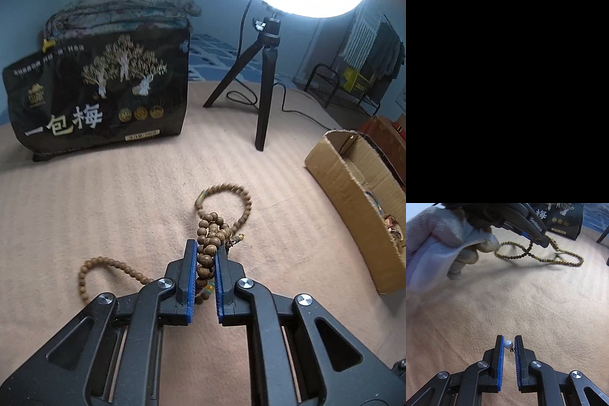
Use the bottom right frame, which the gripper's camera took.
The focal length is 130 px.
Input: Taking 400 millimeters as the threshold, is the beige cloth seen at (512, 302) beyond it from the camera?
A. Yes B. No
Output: B
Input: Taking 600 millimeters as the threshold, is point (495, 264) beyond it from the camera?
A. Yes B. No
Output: B
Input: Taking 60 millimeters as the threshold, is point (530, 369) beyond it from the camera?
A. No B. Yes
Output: B
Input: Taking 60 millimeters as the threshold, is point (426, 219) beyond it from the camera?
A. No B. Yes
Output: B
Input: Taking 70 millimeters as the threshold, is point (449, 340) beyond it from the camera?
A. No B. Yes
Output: B
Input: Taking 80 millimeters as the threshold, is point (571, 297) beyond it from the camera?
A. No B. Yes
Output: B
